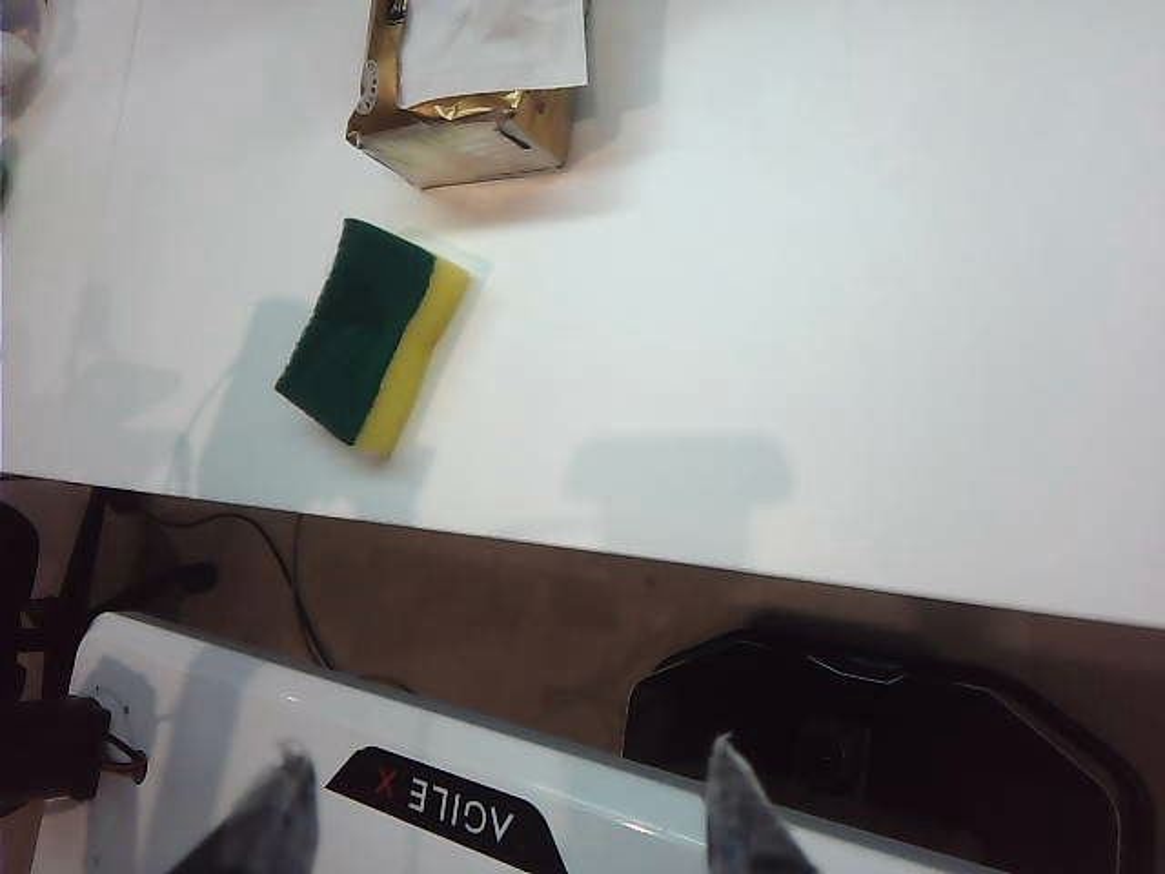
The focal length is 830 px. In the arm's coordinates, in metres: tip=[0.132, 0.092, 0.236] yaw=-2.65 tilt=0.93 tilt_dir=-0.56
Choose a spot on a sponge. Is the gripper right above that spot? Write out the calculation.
Sponge: at (390, 299)
Where the gripper would land: (1098, 646)
Offset right in the image ≈ -0.235 m
Offset up in the image ≈ 0.167 m
Image right, in the arm's axes = (cos(yaw), sin(yaw)) = (cos(-2.65), sin(-2.65)) = (-0.882, -0.472)
Image up, in the arm's axes = (-sin(yaw), cos(yaw)) = (0.472, -0.882)
Move = offset right × image right + offset up × image up = -0.235 × (-0.882, -0.472) + 0.167 × (0.472, -0.882) = (0.286, -0.036) m
Target = tip + move = (0.132, 0.092) + (0.286, -0.036) = (0.418, 0.056) m
Length of the move = √(0.286² + (-0.036)²) = 0.288 m
Lined up (within 0.02 m)? 0.288 ≥ 0.02, so no
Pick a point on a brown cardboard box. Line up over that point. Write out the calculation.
Brown cardboard box: at (470, 137)
Where the gripper would land: (1098, 646)
Offset right in the image ≈ -0.174 m
Offset up in the image ≈ 0.227 m
Image right, in the arm's axes = (cos(yaw), sin(yaw)) = (cos(-2.65), sin(-2.65)) = (-0.882, -0.472)
Image up, in the arm's axes = (-sin(yaw), cos(yaw)) = (0.472, -0.882)
Move = offset right × image right + offset up × image up = -0.174 × (-0.882, -0.472) + 0.227 × (0.472, -0.882) = (0.261, -0.118) m
Target = tip + move = (0.132, 0.092) + (0.261, -0.118) = (0.393, -0.026) m
Length of the move = √(0.261² + (-0.118)²) = 0.286 m
Already lined up (within 0.02 m)? 0.286 ≥ 0.02, so no
